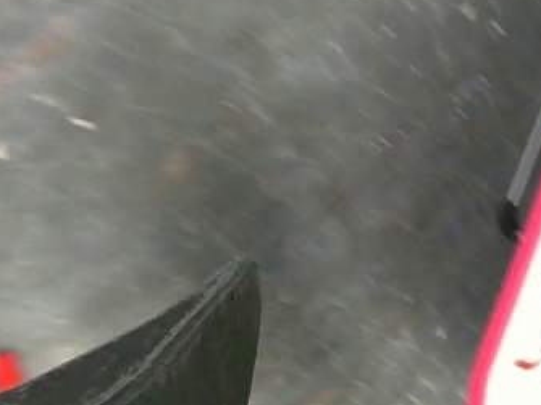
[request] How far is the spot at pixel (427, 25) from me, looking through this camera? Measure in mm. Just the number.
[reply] 473
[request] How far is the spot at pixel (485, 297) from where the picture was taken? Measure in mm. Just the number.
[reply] 459
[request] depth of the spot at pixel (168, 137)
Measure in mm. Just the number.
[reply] 439
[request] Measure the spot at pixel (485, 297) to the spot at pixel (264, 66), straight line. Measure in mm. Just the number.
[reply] 212
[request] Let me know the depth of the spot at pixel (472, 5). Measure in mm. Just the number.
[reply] 481
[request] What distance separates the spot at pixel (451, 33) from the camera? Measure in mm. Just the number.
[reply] 476
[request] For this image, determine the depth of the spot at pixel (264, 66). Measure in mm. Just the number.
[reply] 452
